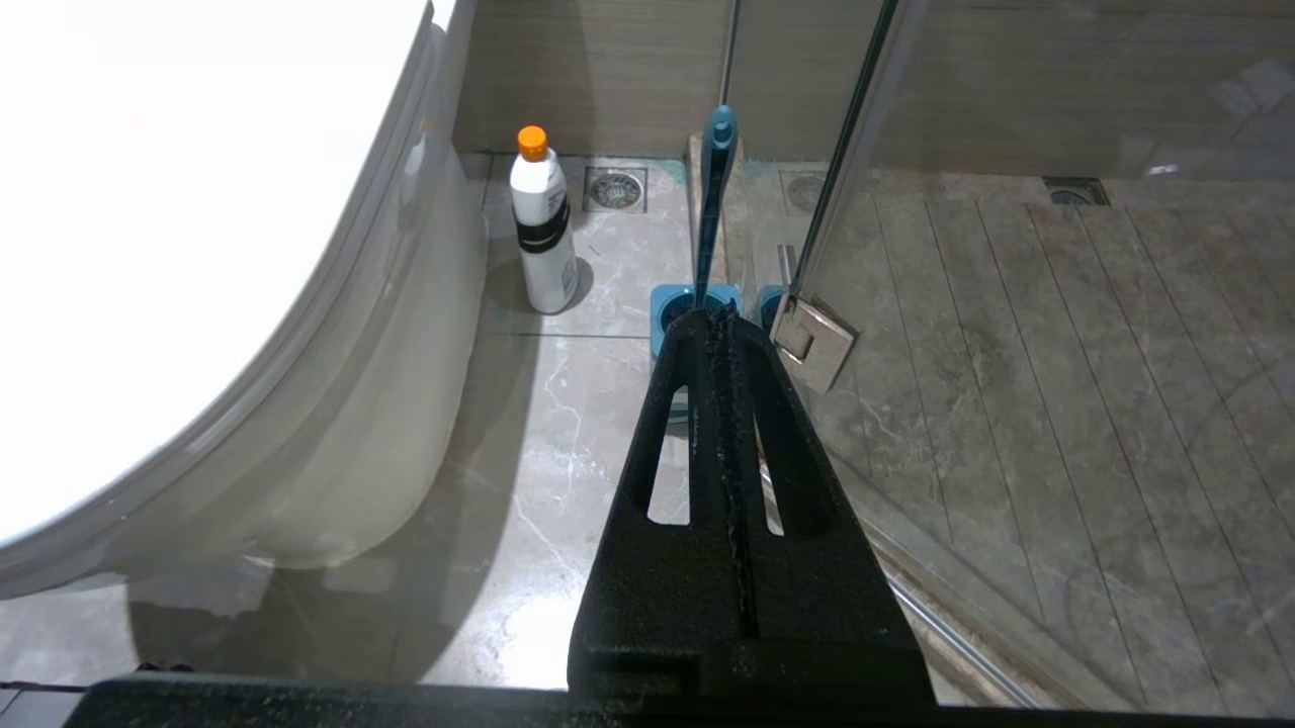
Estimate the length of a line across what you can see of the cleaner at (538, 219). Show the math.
Physical size: about 6.0 cm
Opposite edges: (515, 223), (570, 215)
Size in pixels = sqrt((570 - 515)^2 + (223 - 215)^2) = 56 px
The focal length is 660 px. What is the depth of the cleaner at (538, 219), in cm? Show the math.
Depth = focal length * physical size / size in pixels = 660 * 6.0 / 56 = 70.7 cm
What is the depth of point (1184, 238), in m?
0.310
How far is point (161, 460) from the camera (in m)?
0.320
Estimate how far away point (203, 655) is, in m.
0.607
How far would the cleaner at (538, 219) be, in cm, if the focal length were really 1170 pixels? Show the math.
Depth = focal length * physical size / size in pixels = 1170 * 6.0 / 56 = 125.4 cm
